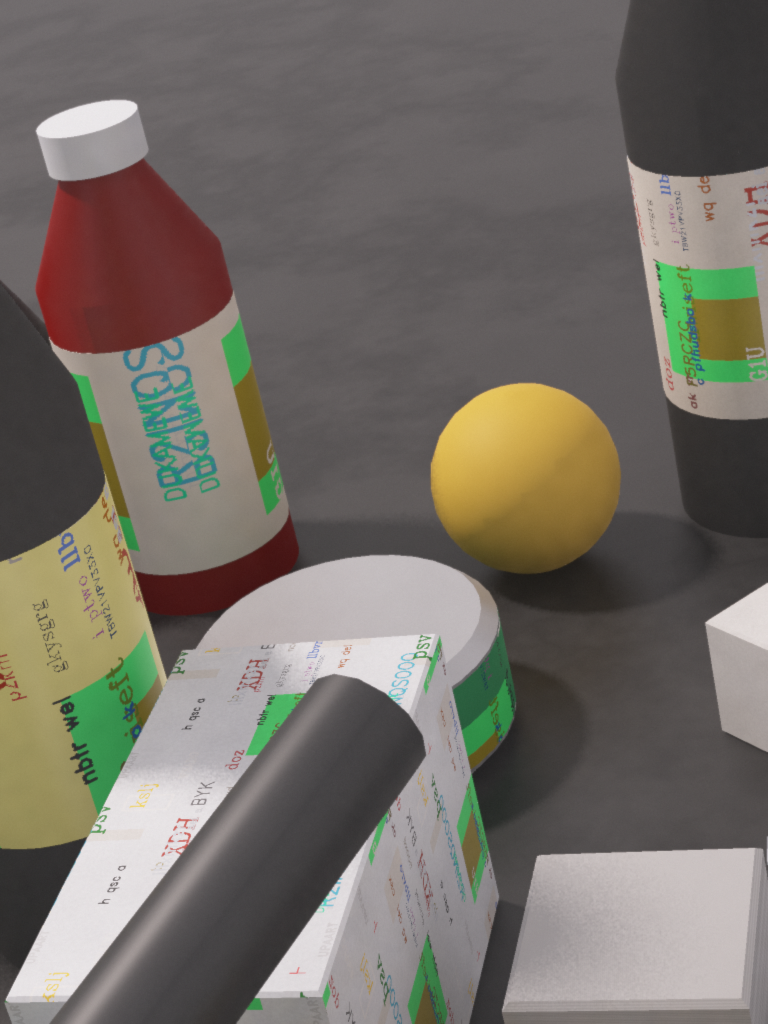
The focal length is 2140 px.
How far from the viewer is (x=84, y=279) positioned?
62.0 centimetres

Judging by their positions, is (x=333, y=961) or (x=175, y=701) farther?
(x=175, y=701)

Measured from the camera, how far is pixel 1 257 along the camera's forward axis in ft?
3.292

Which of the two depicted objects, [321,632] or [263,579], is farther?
[263,579]

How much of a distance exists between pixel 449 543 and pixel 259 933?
1.205 ft

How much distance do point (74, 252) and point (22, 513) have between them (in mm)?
172

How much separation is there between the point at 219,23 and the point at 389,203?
391 mm

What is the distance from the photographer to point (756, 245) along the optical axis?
0.592 meters

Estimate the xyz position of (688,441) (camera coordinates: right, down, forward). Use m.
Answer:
(0.091, -0.021, 0.637)

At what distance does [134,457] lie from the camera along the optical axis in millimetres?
642

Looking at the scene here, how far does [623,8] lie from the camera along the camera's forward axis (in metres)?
1.153

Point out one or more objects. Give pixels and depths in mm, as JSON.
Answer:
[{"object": "ball", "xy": [525, 478], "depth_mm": 612}]

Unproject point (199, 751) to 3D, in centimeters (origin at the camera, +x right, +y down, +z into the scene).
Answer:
(-3.9, 5.1, 45.6)

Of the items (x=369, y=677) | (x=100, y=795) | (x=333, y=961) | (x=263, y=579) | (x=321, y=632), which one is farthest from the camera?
(x=263, y=579)

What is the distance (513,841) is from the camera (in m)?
0.533

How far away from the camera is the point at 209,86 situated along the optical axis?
3.888 feet

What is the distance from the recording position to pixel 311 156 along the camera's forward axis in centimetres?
104.1
